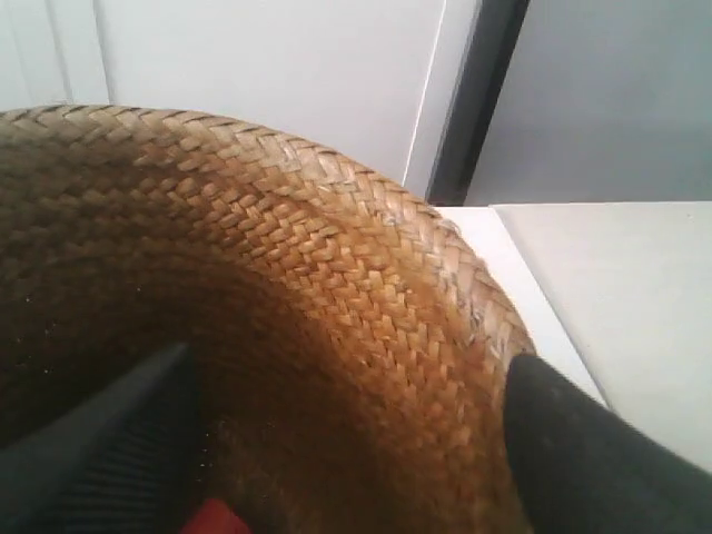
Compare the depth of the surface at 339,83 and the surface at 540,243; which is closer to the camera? surface at 540,243
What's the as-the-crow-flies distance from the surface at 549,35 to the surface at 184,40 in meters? 0.493
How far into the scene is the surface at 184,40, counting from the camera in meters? 0.647
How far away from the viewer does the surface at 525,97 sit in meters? 0.839
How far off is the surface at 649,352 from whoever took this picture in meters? 0.491
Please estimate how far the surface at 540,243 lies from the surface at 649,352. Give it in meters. 0.160
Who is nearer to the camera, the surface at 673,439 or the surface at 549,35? surface at 673,439
